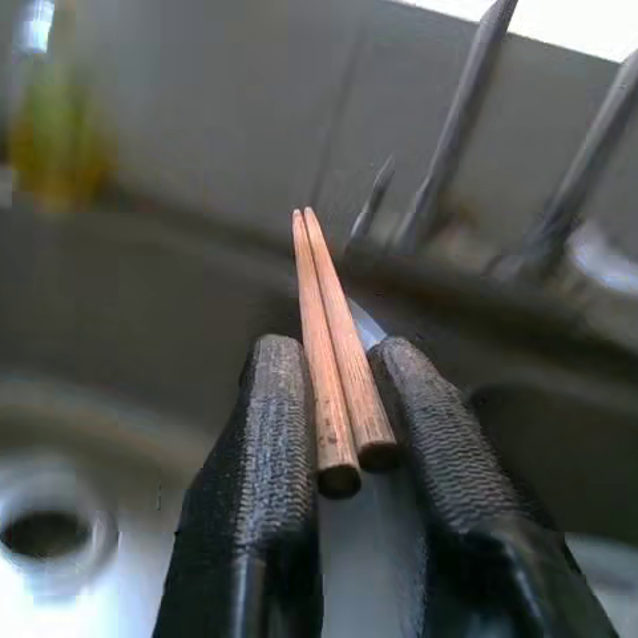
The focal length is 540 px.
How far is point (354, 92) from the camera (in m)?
0.426
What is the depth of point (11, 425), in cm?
47.7
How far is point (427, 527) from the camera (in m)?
0.060
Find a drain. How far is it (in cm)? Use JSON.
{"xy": [44, 534], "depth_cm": 41.4}
